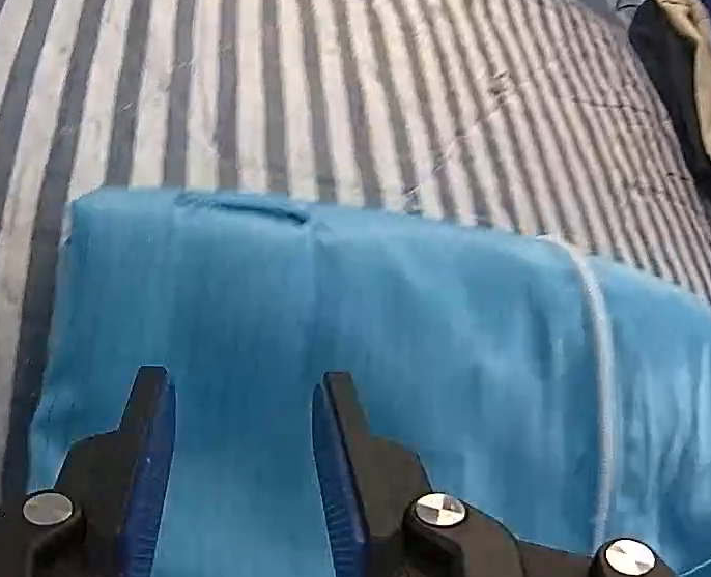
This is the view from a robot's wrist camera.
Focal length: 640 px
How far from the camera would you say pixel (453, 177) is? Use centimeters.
Roughly 32.8 cm.
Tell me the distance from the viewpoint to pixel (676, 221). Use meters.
The camera is 0.447 m from pixel (676, 221).
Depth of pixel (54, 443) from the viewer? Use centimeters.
That's 15.2 cm.
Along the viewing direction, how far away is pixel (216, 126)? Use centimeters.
Estimated at 26.5 cm.
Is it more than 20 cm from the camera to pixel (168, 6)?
yep
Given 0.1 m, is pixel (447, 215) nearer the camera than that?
nope
